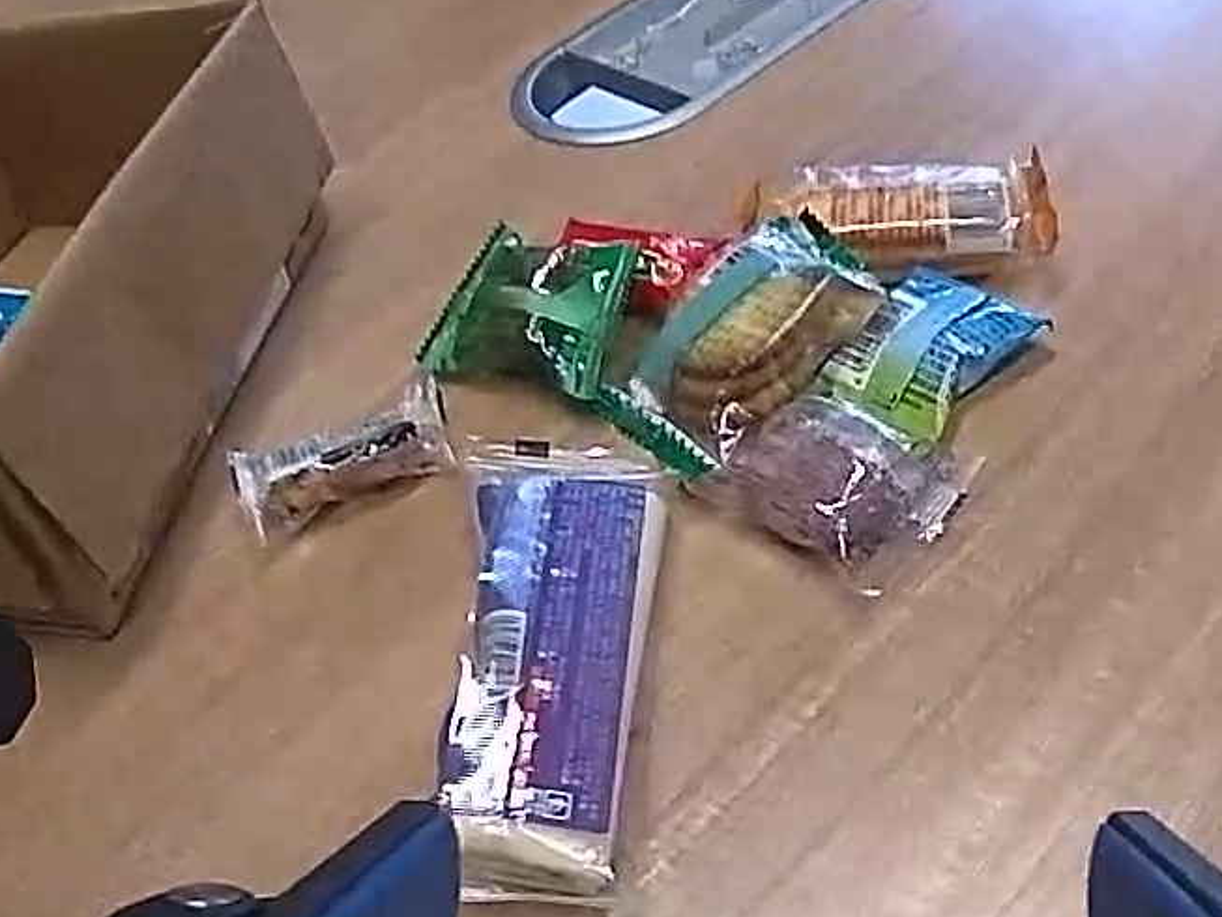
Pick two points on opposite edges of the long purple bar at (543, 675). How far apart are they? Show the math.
Actual size ≈ 4.4 cm
Opposite edges: (459, 668), (642, 684)
Size in the image = √((642 - 459)² + (684 - 668)²) = 184 px
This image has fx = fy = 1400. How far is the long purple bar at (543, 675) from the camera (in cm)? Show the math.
Depth = focal length × actual size / size in the image = 1400 × 4.4 / 184 = 33.5 cm
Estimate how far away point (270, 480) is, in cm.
39.7
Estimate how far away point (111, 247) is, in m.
0.367
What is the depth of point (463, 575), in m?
0.388
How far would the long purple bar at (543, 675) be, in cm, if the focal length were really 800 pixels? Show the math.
Depth = focal length × actual size / size in the image = 800 × 4.4 / 184 = 19.1 cm
